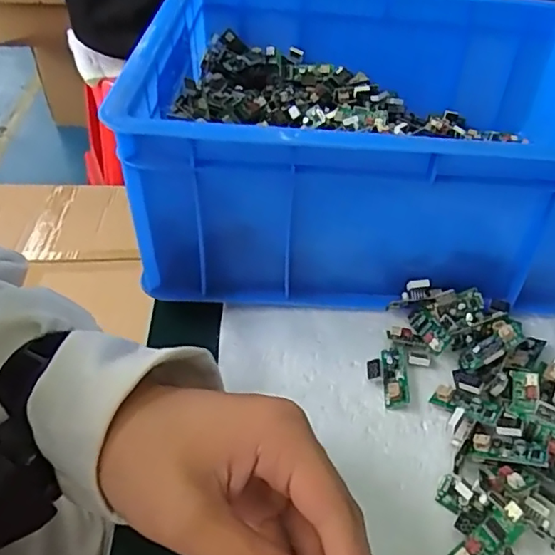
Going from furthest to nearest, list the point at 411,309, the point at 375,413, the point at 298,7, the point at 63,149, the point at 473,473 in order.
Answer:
the point at 63,149, the point at 298,7, the point at 411,309, the point at 375,413, the point at 473,473

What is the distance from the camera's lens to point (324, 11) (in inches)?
17.75

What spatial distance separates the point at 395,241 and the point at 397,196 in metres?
0.039

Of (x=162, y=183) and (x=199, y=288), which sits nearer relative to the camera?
(x=162, y=183)

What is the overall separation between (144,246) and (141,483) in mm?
149

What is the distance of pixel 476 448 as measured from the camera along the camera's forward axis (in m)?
0.279

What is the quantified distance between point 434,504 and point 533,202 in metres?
0.167

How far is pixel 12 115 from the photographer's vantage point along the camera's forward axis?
181.3cm

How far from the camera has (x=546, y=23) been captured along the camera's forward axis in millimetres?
435

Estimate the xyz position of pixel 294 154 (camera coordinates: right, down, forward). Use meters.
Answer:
(0.009, -0.061, 0.270)

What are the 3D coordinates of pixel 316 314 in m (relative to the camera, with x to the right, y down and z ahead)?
(0.026, 0.023, 0.350)

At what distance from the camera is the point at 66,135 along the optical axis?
1.756 m

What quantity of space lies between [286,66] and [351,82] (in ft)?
0.197

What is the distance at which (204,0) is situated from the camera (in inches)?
17.56

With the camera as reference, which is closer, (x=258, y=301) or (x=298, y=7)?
(x=258, y=301)

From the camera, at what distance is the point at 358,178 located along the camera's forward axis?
0.932ft

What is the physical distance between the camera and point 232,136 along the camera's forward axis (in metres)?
0.268

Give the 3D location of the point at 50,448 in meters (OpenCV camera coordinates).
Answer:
(-0.099, 0.075, 0.261)

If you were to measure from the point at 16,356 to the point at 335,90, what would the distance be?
0.300 metres

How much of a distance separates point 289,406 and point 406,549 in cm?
9.9

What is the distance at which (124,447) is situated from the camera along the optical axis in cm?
22.9

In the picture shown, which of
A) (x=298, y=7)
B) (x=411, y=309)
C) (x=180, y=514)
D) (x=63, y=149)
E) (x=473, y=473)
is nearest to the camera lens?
(x=180, y=514)
